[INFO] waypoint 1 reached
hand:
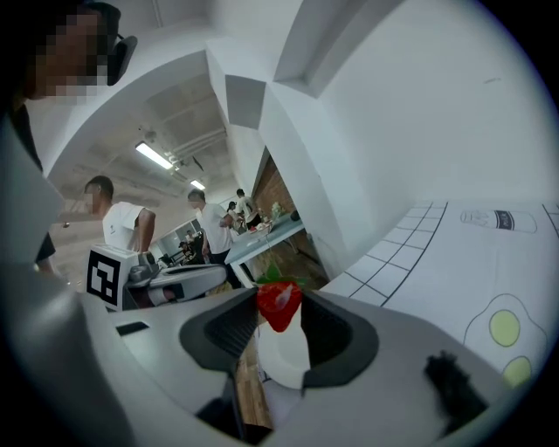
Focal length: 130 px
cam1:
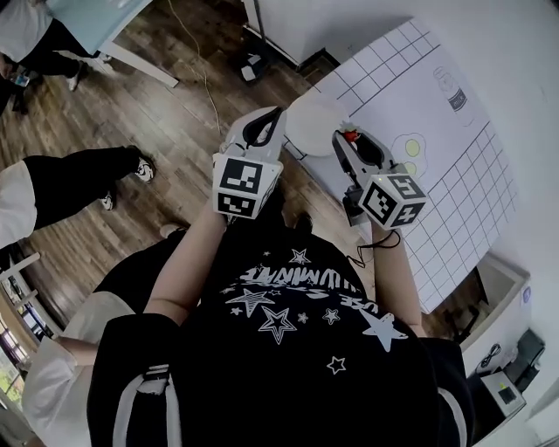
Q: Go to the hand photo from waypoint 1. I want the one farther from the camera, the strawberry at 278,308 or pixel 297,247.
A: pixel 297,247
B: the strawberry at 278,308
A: A
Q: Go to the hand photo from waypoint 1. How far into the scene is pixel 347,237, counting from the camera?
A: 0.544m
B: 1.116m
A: A
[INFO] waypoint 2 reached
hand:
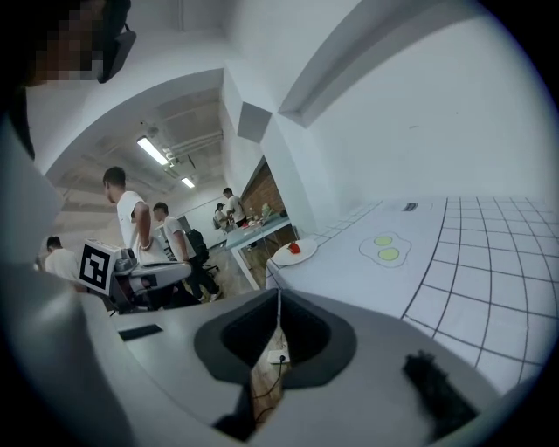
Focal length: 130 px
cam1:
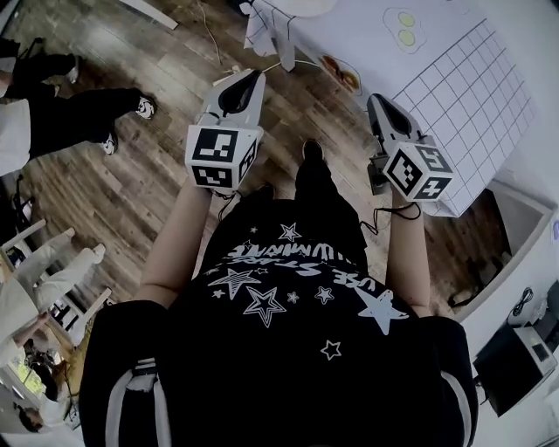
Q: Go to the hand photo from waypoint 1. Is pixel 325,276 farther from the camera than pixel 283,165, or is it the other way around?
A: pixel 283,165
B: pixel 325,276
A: B
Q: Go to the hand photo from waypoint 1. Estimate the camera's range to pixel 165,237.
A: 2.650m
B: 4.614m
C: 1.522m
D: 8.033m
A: B
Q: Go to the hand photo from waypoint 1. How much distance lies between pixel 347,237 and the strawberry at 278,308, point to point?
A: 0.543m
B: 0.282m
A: A
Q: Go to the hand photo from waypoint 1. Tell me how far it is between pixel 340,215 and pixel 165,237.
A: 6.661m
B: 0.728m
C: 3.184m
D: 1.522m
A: A
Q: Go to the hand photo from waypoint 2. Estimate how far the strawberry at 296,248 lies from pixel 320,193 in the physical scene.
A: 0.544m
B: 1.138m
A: A
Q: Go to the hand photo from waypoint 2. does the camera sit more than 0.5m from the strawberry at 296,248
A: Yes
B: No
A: B
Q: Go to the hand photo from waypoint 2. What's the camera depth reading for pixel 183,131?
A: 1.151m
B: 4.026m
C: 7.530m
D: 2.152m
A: D
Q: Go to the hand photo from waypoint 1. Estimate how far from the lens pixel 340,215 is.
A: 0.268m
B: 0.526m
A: B
